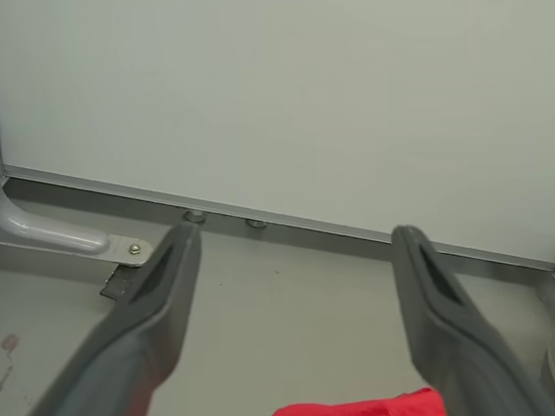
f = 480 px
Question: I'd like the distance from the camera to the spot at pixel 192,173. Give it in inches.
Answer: 27.4 inches.

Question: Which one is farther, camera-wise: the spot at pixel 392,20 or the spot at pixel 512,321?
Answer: The spot at pixel 512,321.

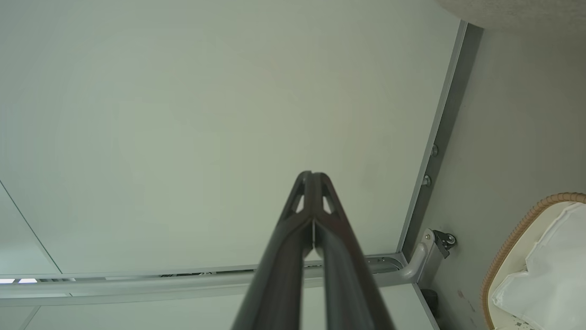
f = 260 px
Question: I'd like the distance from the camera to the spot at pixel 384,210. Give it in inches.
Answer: 32.6 inches.

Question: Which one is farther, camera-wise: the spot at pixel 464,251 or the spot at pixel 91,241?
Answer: The spot at pixel 91,241.

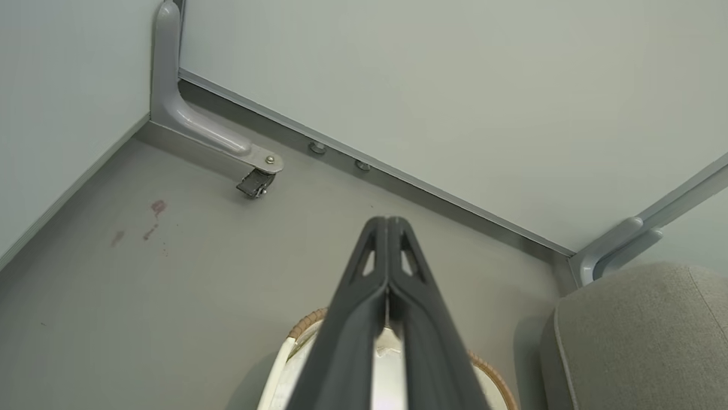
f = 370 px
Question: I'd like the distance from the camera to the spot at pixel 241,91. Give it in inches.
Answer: 26.1 inches.

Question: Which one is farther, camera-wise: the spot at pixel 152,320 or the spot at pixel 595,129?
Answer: The spot at pixel 595,129.

